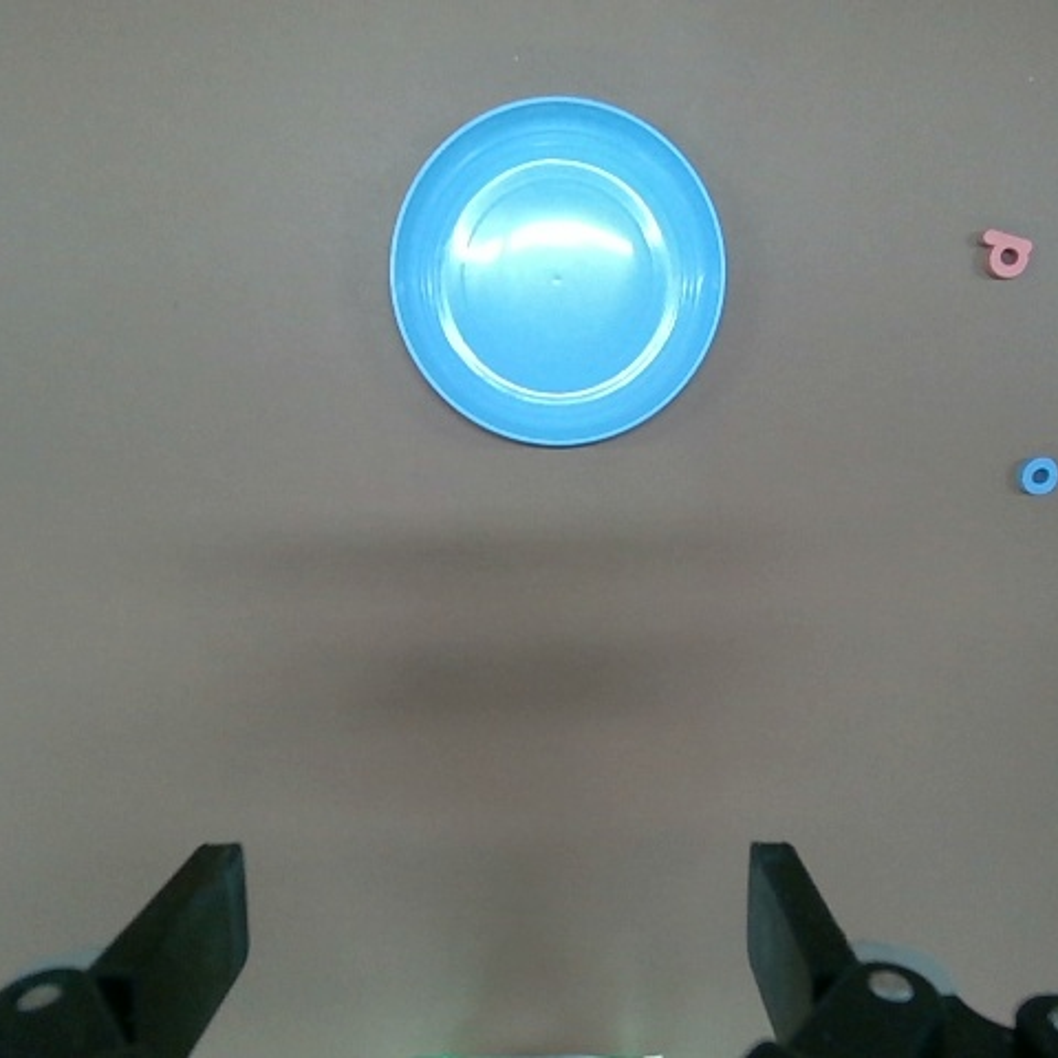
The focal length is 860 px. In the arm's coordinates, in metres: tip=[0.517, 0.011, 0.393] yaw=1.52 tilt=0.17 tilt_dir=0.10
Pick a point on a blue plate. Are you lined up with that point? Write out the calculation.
Blue plate: pixel (558, 236)
Spot straight below the gripper: (520, 481)
Gap right in the picture ~ 0.027 m
Gap up in the picture ~ 0.149 m
Picture right, in the arm's axes = (cos(yaw), sin(yaw)) = (cos(1.52), sin(1.52)) = (0.051, 0.999)
Picture up, in the arm's axes = (-sin(yaw), cos(yaw)) = (-0.999, 0.051)
Move = gap right * picture right + gap up * picture up = 0.027 * (0.051, 0.999) + 0.149 * (-0.999, 0.051) = (-0.147, 0.035) m
Goal = tip + move = (0.517, 0.011) + (-0.147, 0.035) = (0.370, 0.046) m
Distance to move = sqrt((-0.147)**2 + 0.035**2) = 0.151 m
Lined up (within 0.02 m)? 0.151 >= 0.02, so no
